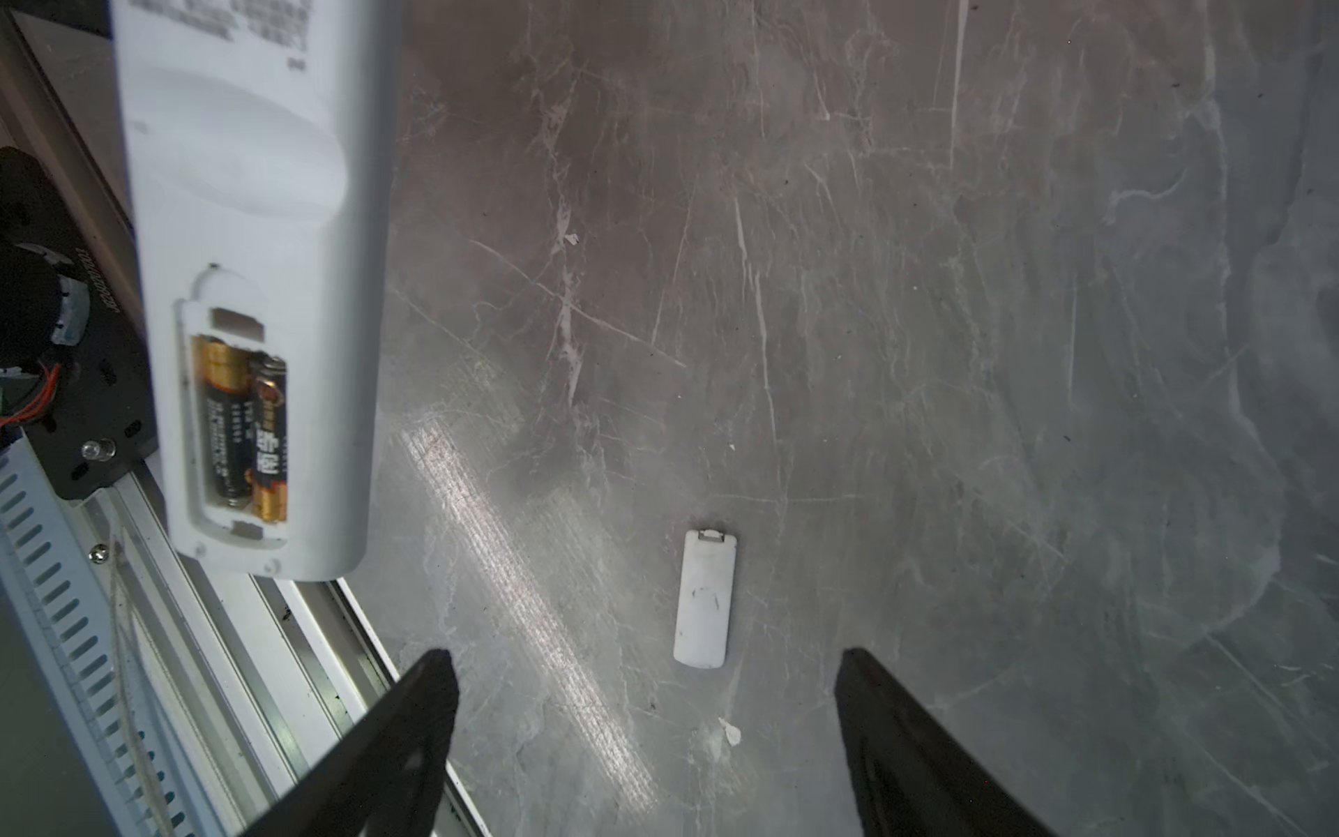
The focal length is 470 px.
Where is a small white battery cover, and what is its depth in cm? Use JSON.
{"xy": [702, 601], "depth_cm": 22.6}
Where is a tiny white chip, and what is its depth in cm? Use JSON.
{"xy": [732, 734], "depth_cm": 22.5}
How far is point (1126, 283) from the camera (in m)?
0.238
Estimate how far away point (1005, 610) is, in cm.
22.4
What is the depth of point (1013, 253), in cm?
24.3
